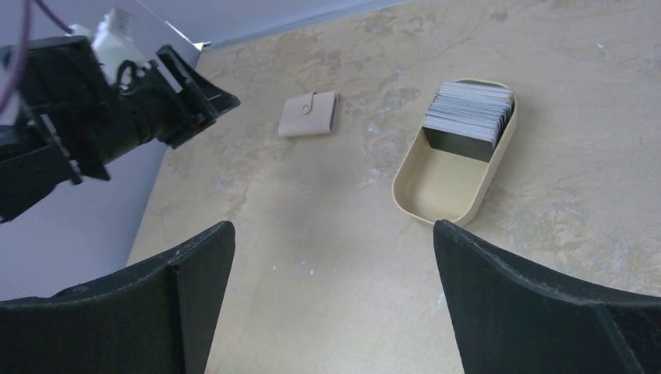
How far back from the lens is the point at (386, 60)? Tell me briefly. Close to 21.8 in.
Which is at a greater distance from the camera, the point at (353, 334) or the point at (93, 106)? Answer in a sentence. The point at (353, 334) is further.
How far off is the point at (577, 238) from whoever took this picture? Answer in a sentence. The point at (577, 238) sits about 13.8 in away.
Along the viewing direction, how far away is the point at (559, 87)? Tell me briefly. Maybe 16.0 in.
Could you tell me how far apart the point at (353, 334) and the point at (559, 87) really are? Tell me briefly. 15.7 in or so.
how far the point at (577, 238) from the point at (281, 196)
Tell me briefly. Best guess: 16.2 in.
